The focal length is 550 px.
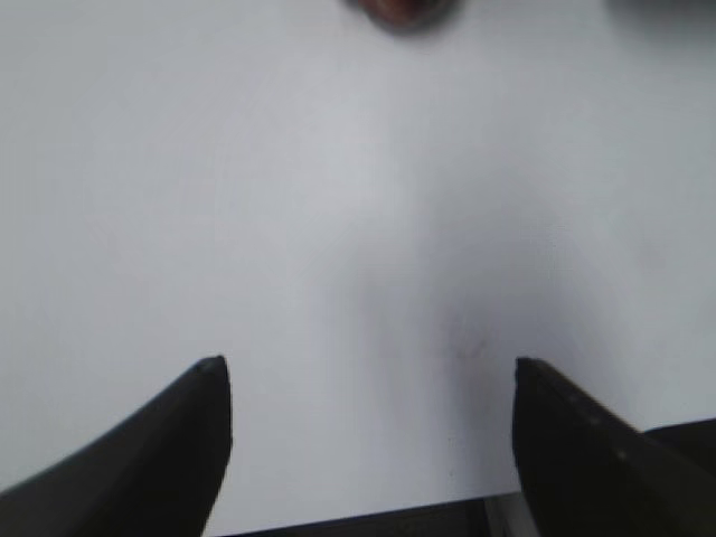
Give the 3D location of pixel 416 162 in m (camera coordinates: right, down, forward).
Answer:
(0.030, -0.049, 0.298)

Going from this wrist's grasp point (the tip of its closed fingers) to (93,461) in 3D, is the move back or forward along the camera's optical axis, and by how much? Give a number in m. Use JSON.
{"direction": "back", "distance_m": 0.042}

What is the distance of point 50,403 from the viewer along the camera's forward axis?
33.9cm

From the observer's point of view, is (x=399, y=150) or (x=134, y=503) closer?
(x=134, y=503)

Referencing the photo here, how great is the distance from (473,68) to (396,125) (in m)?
0.049

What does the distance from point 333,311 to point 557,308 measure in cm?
12.2

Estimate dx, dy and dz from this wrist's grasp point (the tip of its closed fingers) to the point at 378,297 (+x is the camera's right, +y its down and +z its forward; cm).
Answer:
(0.8, -0.8, 18.7)

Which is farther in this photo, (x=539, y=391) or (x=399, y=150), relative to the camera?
(x=399, y=150)

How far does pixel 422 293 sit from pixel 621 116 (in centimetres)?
13.7

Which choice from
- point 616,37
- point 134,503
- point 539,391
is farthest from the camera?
point 616,37

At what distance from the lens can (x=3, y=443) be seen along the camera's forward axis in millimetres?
346

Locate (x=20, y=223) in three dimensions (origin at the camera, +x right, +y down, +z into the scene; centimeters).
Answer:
(-20.2, -1.8, 32.9)

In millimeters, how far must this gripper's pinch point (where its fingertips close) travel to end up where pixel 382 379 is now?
196

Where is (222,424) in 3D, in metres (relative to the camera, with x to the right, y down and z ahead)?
(-0.029, 0.035, 0.113)

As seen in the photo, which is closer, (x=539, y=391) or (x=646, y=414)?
(x=539, y=391)

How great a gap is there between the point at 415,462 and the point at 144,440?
0.256m

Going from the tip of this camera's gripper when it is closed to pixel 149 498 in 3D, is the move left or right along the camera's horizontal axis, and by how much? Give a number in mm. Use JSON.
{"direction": "left", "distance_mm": 33}

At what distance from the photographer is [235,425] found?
1.068ft

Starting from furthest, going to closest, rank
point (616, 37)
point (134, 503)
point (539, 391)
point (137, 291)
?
point (137, 291)
point (616, 37)
point (539, 391)
point (134, 503)

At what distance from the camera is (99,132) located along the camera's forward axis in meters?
0.317

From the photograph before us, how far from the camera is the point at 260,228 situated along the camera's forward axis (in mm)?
312

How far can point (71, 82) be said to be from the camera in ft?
1.037

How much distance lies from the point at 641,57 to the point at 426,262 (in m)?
0.149

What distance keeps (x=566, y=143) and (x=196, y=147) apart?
0.202m

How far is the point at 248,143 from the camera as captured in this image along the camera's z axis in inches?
12.10

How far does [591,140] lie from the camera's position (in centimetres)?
28.6

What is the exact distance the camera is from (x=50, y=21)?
314mm
